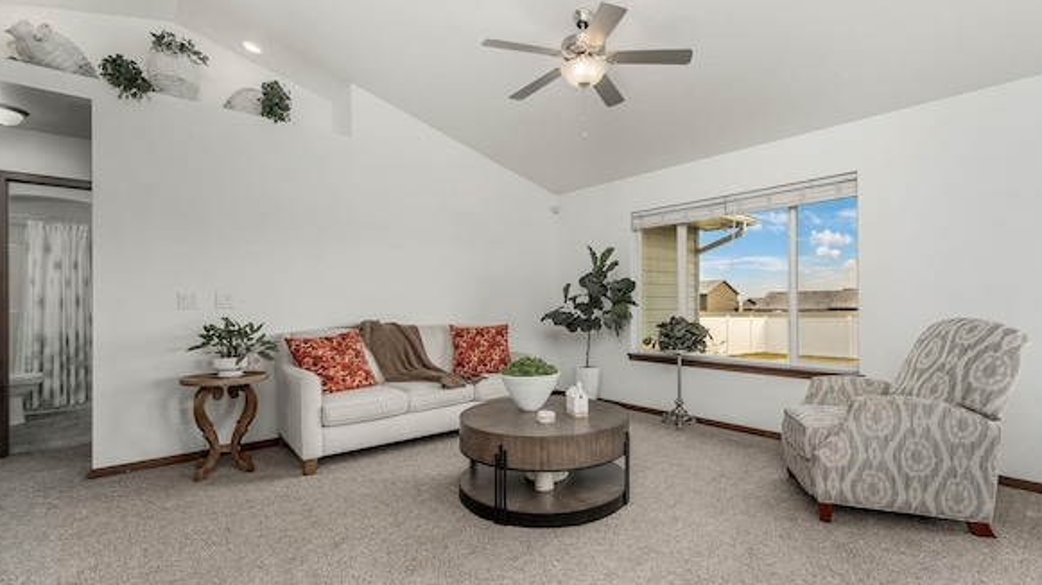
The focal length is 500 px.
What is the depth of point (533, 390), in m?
3.053
